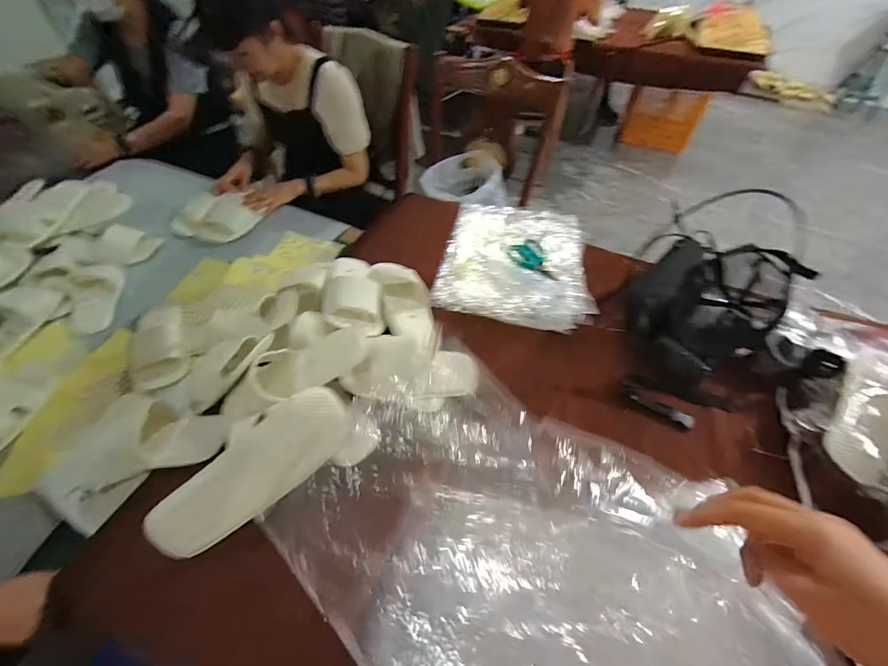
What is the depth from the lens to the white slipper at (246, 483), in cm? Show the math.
Edges: (152, 544), (341, 398)
Real span across the line of sight ≈ 35.2 cm
Span in pixels = sqrt((341 - 152)^2 + (544 - 398)^2) = 239 px
Focal length ≈ 380 px
Distance = focal length * real span / span in pixels = 380 * 35.2 / 239 = 56.0 cm
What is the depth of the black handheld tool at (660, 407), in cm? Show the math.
Edges: (625, 393), (693, 427)
Real span across the line of sight ≈ 13.3 cm
Span in pixels = sqrt((693 - 625)^2 + (427 - 393)^2) = 76 px
Distance = focal length * real span / span in pixels = 380 * 13.3 / 76 = 66.5 cm
